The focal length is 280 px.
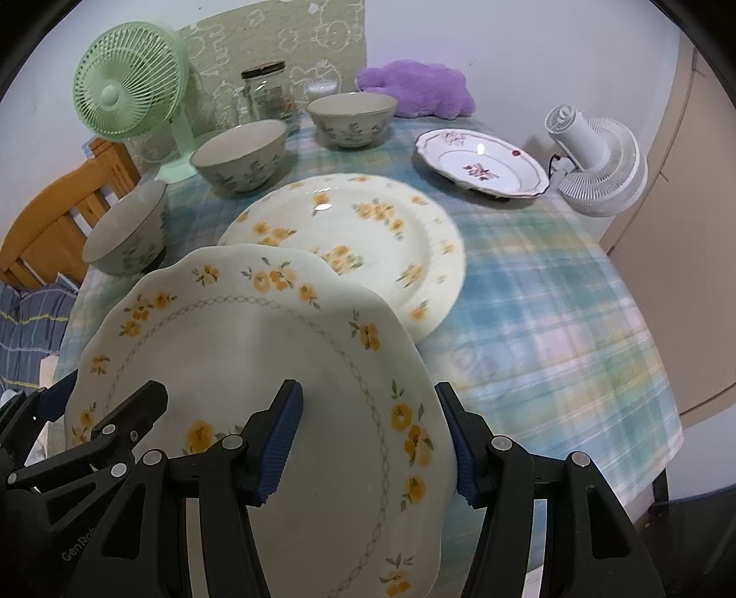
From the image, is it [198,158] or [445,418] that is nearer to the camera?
[445,418]

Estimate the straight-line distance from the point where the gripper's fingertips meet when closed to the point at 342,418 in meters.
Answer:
0.021

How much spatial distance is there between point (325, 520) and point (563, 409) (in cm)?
18.5

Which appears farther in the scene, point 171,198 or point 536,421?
point 171,198

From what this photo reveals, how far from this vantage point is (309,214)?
0.260 m

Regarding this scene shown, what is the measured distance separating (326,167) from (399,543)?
0.384 meters

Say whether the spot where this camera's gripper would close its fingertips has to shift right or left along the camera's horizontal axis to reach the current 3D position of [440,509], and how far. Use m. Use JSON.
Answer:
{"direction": "right", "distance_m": 0.023}

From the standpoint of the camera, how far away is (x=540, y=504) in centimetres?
13.4

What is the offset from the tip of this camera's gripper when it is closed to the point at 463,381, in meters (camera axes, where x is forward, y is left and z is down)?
(0.058, -0.068, 0.010)

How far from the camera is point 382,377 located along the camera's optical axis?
0.106m

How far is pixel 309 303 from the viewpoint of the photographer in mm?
126

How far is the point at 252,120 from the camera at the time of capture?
358 mm

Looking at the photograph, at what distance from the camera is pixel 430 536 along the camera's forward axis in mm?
70

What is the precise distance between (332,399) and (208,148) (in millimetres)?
358

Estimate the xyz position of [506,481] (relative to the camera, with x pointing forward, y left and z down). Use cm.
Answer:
(5.8, -3.7, 4.3)

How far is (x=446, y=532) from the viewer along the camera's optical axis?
0.134 metres

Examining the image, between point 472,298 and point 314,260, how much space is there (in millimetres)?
148

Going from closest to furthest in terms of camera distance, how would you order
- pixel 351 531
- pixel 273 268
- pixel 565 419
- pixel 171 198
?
pixel 351 531
pixel 273 268
pixel 565 419
pixel 171 198

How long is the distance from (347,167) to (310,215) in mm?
124

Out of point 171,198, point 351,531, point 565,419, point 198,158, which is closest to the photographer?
point 351,531

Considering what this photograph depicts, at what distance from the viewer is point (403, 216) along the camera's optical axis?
241 millimetres

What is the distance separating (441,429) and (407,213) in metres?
0.199

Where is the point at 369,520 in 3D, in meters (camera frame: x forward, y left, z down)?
(0.087, -0.001, 0.078)

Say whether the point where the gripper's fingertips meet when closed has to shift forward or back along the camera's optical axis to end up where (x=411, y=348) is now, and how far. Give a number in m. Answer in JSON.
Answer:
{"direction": "back", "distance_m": 0.029}

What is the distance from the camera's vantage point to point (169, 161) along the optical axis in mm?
375

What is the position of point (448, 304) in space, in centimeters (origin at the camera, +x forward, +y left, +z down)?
(18.1, -5.4, -0.7)
